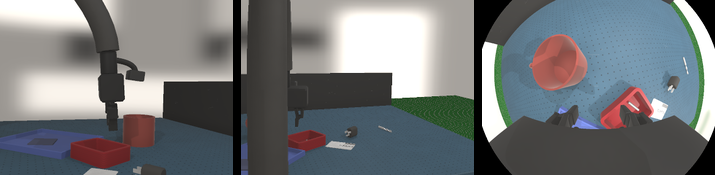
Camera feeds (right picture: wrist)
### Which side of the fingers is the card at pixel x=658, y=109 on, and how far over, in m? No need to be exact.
0.18 meters to the right or so.

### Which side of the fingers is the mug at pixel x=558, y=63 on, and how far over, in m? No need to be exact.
0.10 meters to the left or so.

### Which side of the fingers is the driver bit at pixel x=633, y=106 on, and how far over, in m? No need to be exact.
0.08 meters to the right or so.

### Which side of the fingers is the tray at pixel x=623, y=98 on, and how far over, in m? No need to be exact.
0.05 meters to the right or so.

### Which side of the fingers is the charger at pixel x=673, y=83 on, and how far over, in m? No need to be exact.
0.21 meters to the right or so.

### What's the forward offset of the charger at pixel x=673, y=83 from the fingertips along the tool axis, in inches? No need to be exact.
Looks like 1 inch.

